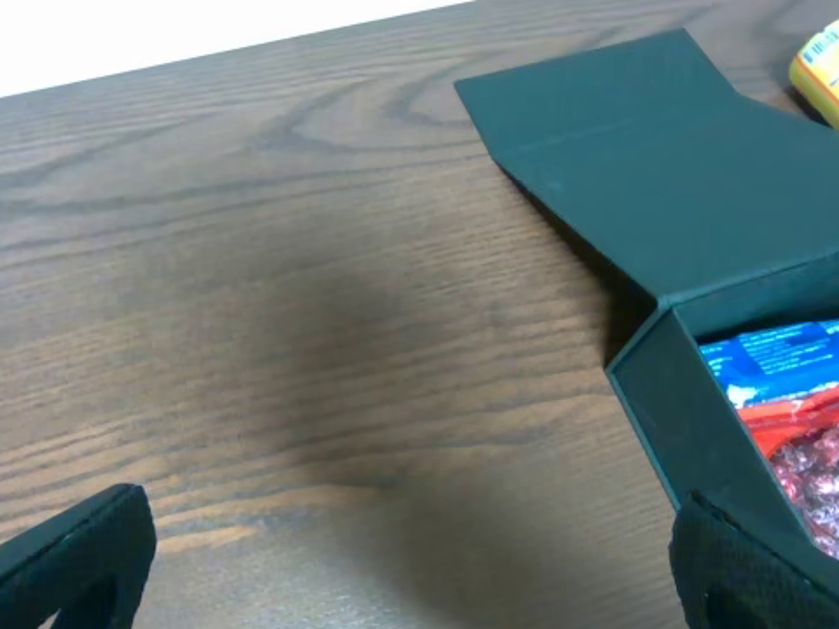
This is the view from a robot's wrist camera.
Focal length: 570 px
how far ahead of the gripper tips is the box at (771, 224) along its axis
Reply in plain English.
The forward offset of the box at (771, 224) from the gripper's fingertips along the tool axis is 21 cm.
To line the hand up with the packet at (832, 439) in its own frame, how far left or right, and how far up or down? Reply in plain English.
In the tool frame, pointing the fingers straight at the packet at (832, 439) calls for a shift of 21 cm to the right and 10 cm down.
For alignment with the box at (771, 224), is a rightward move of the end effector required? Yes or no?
Yes.
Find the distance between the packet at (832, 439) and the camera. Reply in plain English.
The packet at (832, 439) is at a depth of 27 cm.
